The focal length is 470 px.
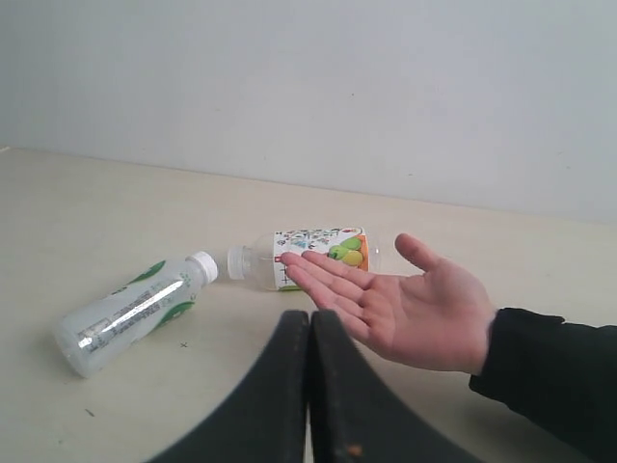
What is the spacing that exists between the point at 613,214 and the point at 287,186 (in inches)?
19.56

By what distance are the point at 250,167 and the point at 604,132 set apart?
1.774 feet

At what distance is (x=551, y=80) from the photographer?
61.2cm

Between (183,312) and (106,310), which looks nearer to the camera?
(106,310)

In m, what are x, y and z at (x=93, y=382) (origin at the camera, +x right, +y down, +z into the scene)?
(-0.213, 0.169, 0.479)

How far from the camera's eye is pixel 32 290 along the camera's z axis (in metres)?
0.61

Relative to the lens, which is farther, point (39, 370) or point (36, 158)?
point (36, 158)

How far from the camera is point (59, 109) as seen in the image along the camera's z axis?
3.052ft

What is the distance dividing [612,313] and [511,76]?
31.2 cm

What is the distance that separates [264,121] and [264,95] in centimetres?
4.4

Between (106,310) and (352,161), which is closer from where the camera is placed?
(106,310)

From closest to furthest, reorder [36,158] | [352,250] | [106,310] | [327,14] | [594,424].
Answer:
[594,424] → [106,310] → [352,250] → [327,14] → [36,158]

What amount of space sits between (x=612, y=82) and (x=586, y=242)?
0.21 metres

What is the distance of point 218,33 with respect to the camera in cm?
73.5

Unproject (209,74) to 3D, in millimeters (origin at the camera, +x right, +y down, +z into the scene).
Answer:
(-159, -226, 779)

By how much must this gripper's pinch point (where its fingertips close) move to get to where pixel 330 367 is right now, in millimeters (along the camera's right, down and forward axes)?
(3, -5, -32)

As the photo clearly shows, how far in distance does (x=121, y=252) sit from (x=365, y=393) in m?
0.66

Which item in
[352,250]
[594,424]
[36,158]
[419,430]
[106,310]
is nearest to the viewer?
[419,430]

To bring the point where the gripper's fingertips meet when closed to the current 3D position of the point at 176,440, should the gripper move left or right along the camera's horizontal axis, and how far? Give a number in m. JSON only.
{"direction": "left", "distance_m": 0.116}

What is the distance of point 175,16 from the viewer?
2.443 feet

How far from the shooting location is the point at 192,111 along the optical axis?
2.725ft

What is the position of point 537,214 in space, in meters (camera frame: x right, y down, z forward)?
(0.346, 0.002, 0.718)

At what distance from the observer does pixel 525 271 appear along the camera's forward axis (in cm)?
60.5

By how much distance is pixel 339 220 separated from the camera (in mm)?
732

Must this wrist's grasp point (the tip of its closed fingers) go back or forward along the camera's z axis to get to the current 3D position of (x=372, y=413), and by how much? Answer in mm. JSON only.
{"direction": "back", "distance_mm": 47}

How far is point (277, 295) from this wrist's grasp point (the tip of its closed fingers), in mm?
469

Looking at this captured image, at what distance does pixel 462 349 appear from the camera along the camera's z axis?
0.33 m
